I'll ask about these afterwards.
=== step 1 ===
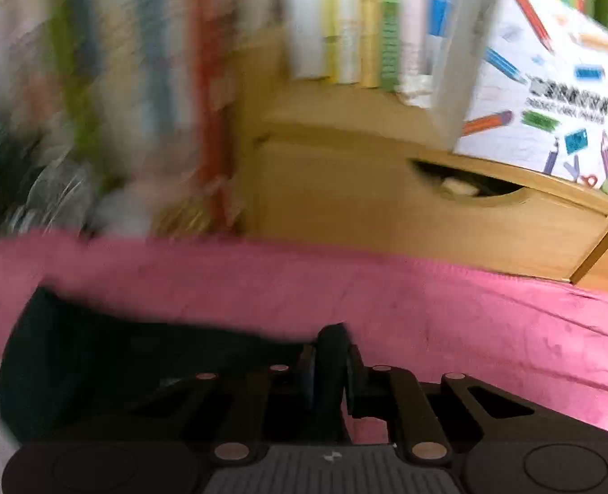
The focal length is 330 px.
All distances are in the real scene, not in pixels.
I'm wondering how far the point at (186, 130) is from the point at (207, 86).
3.6 cm
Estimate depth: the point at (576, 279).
16.2 cm
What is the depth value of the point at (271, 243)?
19.2 cm
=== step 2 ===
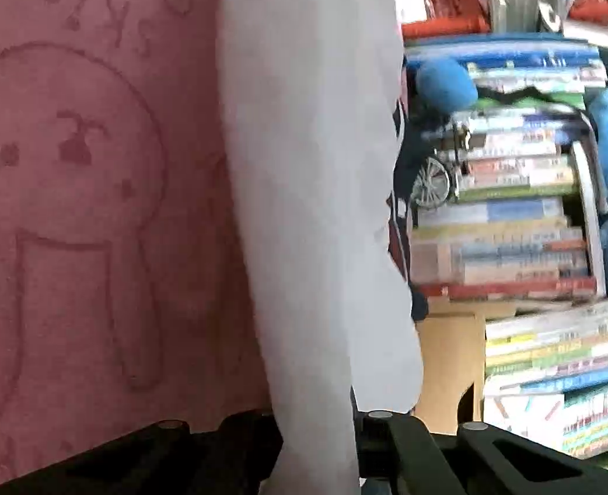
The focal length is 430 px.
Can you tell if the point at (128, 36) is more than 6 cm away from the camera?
yes
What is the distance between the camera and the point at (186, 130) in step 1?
17.7 cm
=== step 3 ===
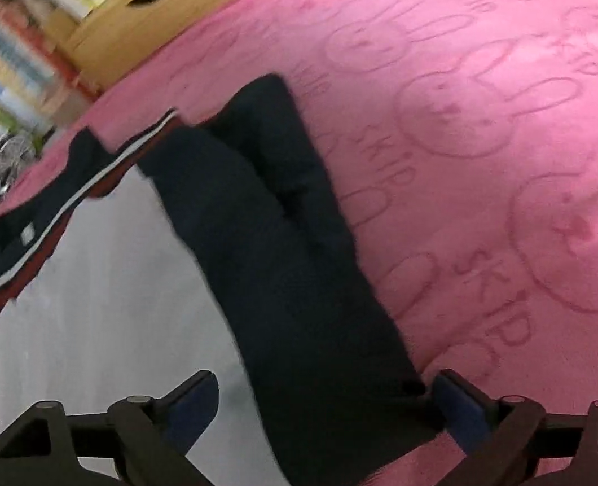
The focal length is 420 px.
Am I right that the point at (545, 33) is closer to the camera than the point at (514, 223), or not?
no
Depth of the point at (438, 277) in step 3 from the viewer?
17.6 cm
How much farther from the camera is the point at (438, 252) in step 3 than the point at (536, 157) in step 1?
5.8 cm
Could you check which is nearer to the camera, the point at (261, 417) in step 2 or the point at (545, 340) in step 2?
the point at (261, 417) in step 2
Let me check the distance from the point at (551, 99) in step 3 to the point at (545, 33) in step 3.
6.4 cm
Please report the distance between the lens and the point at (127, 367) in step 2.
10.8 cm
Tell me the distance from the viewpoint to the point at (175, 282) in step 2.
13.1 cm
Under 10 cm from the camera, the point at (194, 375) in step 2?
no
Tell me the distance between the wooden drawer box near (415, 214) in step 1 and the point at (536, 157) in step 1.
6.8 cm
